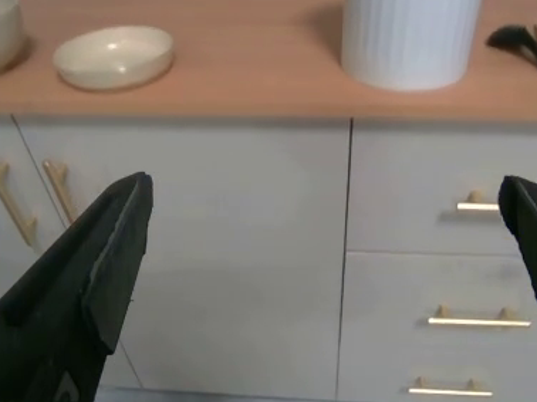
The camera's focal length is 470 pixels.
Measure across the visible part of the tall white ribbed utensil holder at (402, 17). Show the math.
Real span ≈ 12.8 cm
Edge pixels: (344, 17), (476, 17)
Apparent span = 476 − 344 = 132 px
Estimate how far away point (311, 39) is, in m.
0.588
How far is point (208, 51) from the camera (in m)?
0.562
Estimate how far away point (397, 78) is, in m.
0.464
